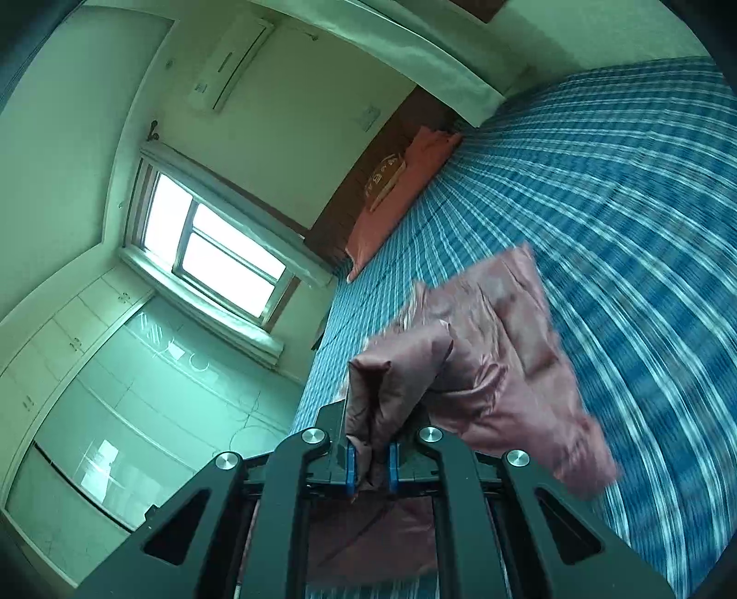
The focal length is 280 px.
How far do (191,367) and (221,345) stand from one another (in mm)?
431

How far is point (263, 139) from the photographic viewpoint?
5.524 ft

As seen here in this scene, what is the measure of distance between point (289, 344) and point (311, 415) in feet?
6.100

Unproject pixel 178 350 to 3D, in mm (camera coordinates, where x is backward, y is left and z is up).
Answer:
(-2196, 1832, -403)

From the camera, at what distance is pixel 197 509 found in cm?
4.8

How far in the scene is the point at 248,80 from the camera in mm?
1424

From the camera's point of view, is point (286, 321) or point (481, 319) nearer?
point (481, 319)

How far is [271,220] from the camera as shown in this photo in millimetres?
1889

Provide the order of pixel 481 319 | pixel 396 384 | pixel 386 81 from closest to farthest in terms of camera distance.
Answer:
1. pixel 396 384
2. pixel 481 319
3. pixel 386 81

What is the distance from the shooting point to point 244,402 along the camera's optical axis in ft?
7.539

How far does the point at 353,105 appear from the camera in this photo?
155.4 centimetres

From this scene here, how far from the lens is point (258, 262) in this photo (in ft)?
7.653

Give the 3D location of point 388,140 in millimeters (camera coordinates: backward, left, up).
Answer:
(-1593, -98, 1075)

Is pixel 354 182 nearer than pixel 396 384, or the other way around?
pixel 396 384

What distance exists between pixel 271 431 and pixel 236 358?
32.32 inches

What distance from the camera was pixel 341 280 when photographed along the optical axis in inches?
74.88

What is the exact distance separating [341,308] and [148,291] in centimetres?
231.6
